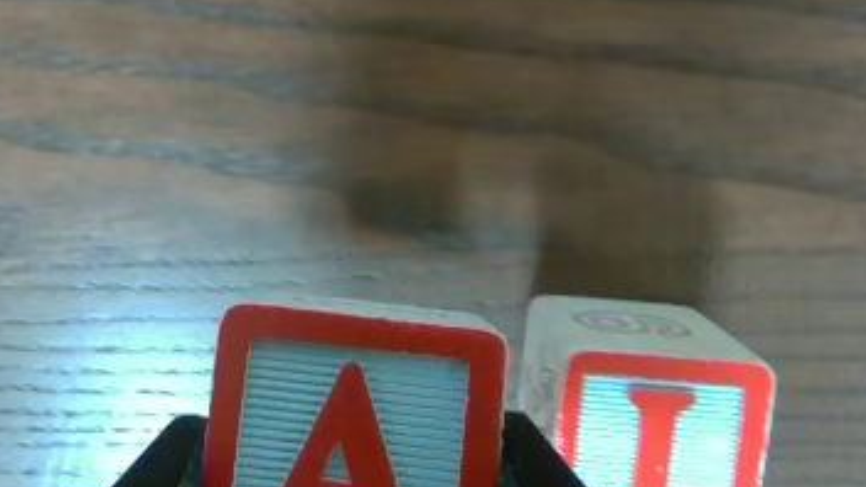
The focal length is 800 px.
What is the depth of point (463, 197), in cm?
14.1
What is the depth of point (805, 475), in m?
0.144
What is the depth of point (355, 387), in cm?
8.0
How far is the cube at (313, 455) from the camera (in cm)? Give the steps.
Real size ≈ 2.9 cm
Edges: (207, 446), (497, 471)
Apparent size = √((497 − 207)² + (471 − 446)²) = 291 px
Distance from the camera = focal length × real size / apparent size = 800 × 2.9 / 291 = 8.0 cm
